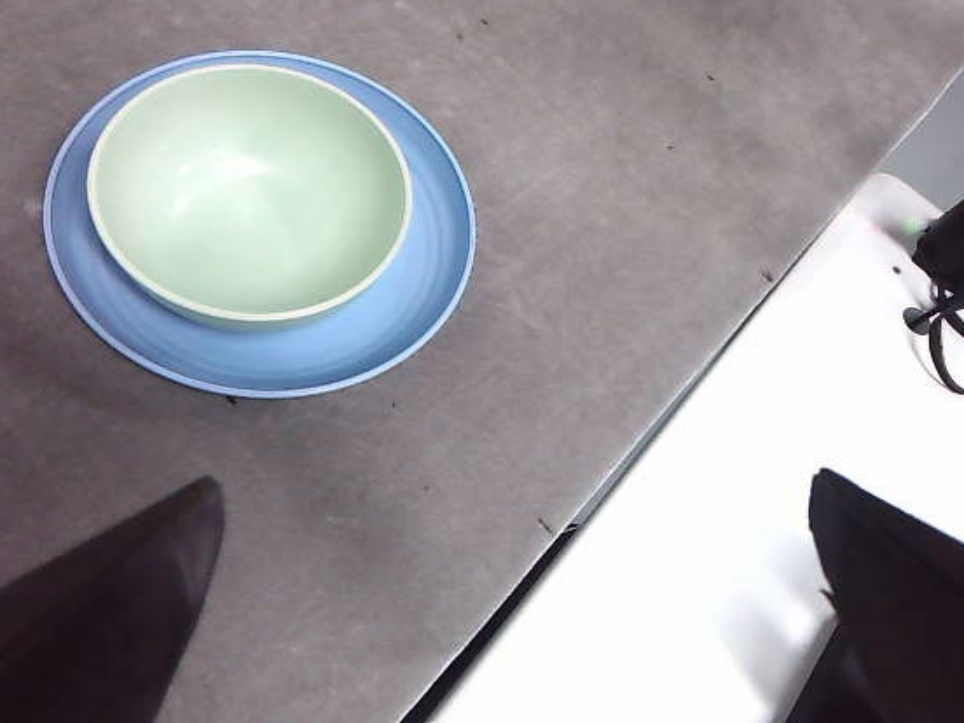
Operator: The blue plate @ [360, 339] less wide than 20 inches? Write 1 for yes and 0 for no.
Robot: 1
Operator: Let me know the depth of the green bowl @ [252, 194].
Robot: around 16.1 inches
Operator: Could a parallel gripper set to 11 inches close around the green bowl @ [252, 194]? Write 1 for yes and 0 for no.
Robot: 1
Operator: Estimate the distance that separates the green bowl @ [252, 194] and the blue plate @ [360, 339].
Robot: around 3.8 inches
